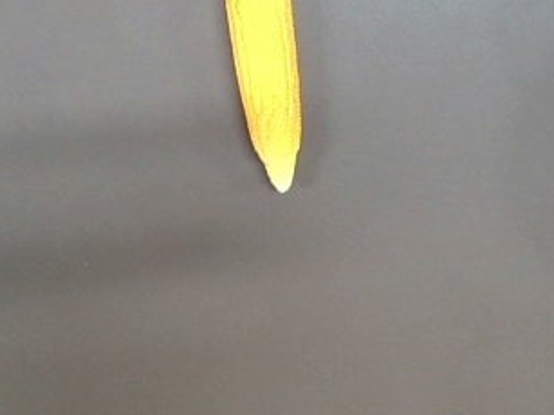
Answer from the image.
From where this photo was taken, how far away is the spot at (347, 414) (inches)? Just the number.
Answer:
25.7
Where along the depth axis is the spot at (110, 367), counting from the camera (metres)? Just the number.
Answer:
0.649
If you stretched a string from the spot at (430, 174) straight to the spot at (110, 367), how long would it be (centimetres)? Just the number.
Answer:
33.8
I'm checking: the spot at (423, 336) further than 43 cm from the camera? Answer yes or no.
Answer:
yes
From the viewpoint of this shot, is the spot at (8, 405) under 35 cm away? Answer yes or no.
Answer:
no
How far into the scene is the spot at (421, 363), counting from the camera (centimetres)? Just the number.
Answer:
63.8
